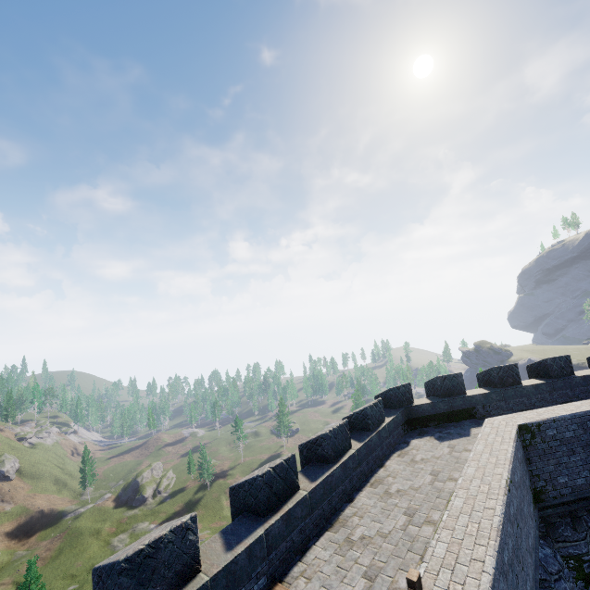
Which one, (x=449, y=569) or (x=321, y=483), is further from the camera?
(x=321, y=483)

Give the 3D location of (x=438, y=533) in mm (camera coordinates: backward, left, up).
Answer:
(-5485, -2665, -4456)

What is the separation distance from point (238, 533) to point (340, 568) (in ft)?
7.51

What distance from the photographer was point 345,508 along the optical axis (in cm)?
839

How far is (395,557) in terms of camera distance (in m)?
6.39

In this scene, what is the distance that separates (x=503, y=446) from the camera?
849 centimetres

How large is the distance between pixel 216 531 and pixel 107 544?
2010 cm

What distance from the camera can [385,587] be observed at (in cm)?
568

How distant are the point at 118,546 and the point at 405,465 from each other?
6810 centimetres

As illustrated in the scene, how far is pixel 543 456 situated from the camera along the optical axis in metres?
9.87

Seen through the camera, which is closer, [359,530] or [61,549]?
[359,530]

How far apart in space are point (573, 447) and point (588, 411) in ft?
4.52

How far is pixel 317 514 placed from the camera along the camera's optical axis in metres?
7.61

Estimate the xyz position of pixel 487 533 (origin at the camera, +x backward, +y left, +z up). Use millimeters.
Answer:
(-5339, -3482, -4322)

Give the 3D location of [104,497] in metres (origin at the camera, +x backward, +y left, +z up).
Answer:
(-69.97, 45.05, -48.18)

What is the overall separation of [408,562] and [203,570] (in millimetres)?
4183

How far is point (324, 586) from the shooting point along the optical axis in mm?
5915

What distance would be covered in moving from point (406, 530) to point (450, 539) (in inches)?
89.5

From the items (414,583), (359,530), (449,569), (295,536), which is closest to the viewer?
(414,583)

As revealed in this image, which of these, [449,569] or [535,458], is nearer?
[449,569]

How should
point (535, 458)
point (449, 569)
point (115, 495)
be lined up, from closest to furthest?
point (449, 569)
point (535, 458)
point (115, 495)

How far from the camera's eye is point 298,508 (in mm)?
7144

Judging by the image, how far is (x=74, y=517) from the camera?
209ft
